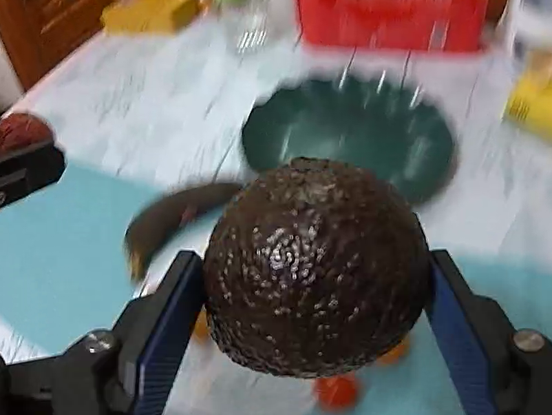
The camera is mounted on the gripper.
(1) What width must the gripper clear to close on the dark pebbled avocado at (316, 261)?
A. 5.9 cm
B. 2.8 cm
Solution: A
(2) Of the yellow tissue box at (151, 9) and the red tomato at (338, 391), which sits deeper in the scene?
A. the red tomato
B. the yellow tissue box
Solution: B
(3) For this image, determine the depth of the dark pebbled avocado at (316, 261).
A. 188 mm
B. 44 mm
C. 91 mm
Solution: C
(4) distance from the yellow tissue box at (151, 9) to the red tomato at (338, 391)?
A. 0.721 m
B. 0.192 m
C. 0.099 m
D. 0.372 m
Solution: A
